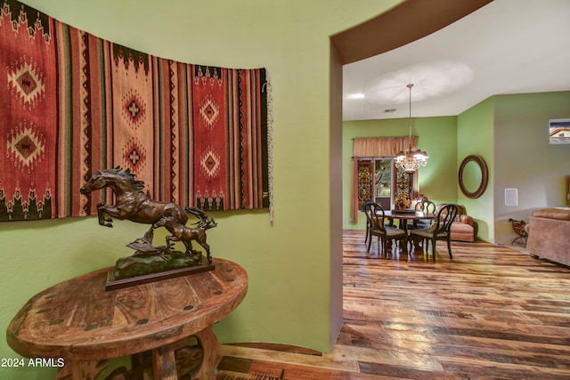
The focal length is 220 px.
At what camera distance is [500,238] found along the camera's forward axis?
14.8 ft

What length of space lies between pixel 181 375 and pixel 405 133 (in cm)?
676

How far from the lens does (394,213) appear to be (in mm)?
4082

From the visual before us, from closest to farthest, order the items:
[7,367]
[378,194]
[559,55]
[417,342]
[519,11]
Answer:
[7,367] < [417,342] < [519,11] < [559,55] < [378,194]

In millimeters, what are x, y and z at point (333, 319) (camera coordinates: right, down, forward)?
(348, 927, 1565)

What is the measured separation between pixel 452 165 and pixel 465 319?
5201 mm

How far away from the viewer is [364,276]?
9.64ft

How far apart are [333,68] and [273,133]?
61cm

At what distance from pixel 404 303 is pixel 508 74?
13.8 feet

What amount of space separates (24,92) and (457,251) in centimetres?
564

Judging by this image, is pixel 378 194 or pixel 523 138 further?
pixel 378 194

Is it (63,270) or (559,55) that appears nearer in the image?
(63,270)

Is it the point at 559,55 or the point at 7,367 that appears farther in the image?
the point at 559,55

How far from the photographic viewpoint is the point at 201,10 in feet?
4.86

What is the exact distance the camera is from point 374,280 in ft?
9.14

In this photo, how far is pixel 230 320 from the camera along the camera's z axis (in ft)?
5.09

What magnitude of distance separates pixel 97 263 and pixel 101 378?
61 centimetres

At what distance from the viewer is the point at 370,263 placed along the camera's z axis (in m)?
3.46

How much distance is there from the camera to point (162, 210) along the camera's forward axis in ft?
3.34

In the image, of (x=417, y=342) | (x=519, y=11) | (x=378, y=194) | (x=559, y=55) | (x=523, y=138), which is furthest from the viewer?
(x=378, y=194)

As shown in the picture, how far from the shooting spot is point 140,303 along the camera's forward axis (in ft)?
2.48

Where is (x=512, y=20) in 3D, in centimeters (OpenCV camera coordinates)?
(253, -188, 242)

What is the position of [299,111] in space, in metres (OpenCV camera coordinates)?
(0.10, -0.54, 1.49)
